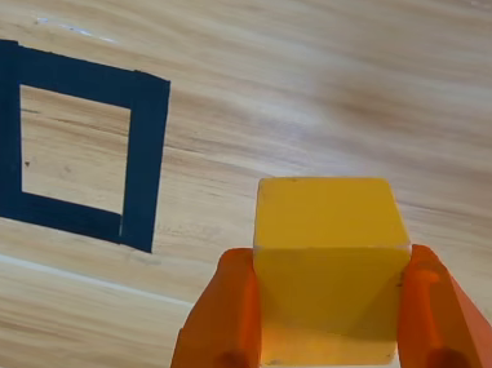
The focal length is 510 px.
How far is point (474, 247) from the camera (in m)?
0.278
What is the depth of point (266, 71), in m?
0.253
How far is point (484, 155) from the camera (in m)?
0.257
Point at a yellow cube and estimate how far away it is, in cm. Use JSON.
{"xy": [333, 249], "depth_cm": 12.8}
